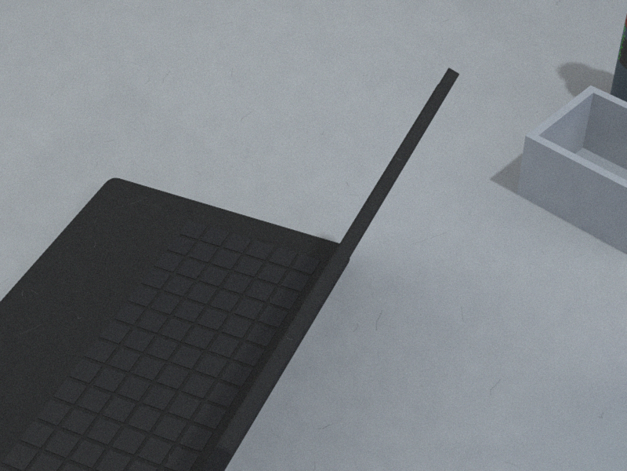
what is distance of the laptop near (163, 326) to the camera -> 78.1 cm
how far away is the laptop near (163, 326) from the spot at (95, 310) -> 5.3 cm
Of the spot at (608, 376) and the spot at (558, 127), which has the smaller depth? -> The spot at (608, 376)
